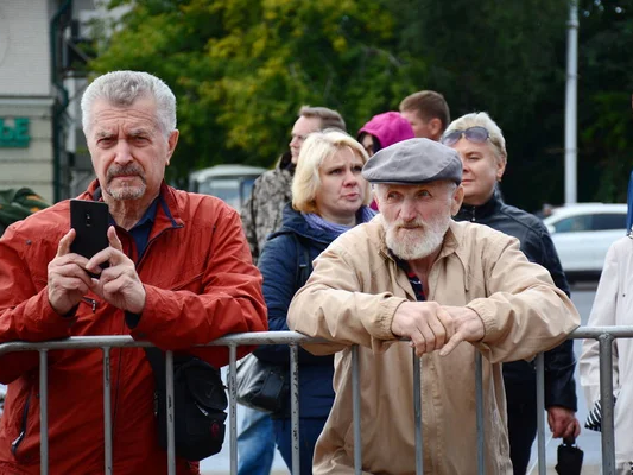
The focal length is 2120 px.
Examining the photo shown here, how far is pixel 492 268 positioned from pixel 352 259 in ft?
1.43

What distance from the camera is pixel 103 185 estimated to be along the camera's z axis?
660 cm

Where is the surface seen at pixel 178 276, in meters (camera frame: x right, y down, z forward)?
(-0.43, 0.12, 6.57)

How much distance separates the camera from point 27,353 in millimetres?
6482

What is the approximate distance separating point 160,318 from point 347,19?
46870 mm

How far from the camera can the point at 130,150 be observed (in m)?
6.55

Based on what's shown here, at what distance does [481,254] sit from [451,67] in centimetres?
4683

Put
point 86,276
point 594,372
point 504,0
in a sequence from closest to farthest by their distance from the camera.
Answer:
point 86,276 < point 594,372 < point 504,0

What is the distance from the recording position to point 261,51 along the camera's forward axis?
51434mm

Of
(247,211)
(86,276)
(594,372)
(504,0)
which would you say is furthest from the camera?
(504,0)

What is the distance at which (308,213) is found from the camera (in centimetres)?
898

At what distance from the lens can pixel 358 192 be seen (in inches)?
358

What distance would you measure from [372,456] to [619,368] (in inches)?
53.1

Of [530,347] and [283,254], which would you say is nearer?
[530,347]

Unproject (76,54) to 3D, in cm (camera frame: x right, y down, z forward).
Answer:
(-697, -533, 6167)

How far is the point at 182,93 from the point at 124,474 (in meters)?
48.2

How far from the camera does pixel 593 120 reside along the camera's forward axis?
63.6m

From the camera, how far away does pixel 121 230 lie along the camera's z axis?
655 centimetres

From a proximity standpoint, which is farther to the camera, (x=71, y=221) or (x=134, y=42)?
(x=134, y=42)

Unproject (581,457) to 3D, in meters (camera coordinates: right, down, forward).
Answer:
(1.04, 0.87, 8.34)

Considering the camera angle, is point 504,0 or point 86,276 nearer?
point 86,276

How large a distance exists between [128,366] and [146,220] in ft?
1.50

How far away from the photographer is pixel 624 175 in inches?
2381
